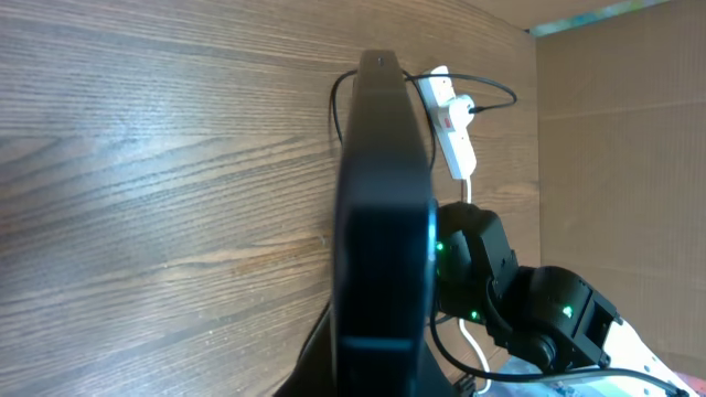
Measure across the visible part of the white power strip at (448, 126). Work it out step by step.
True size ≈ 6.6 cm
Endpoints: (435, 132), (472, 118)
Apparent size = √((472 - 435)² + (132 - 118)²) = 40 px
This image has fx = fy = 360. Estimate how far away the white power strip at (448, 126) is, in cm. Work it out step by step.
Distance = focal length · true size / apparent size = 360 · 6.6 / 40 = 59.4 cm
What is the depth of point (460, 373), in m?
0.07
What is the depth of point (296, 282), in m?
0.45
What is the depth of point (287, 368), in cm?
44.3
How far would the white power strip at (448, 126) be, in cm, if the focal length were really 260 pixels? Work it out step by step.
Distance = focal length · true size / apparent size = 260 · 6.6 / 40 = 42.9 cm
